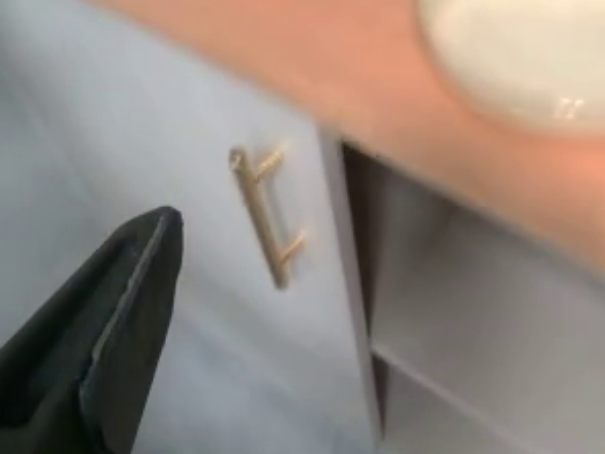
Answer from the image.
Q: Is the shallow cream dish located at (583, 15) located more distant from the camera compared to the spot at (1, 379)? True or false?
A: true
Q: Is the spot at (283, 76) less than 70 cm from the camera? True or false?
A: true
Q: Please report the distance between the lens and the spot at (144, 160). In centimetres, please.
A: 60.9
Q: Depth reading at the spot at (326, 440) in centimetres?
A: 101.5
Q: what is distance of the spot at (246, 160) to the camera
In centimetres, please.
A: 42.2
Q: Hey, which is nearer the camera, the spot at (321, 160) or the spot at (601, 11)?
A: spot at (601, 11)
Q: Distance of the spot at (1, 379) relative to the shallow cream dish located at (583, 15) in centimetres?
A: 32.4
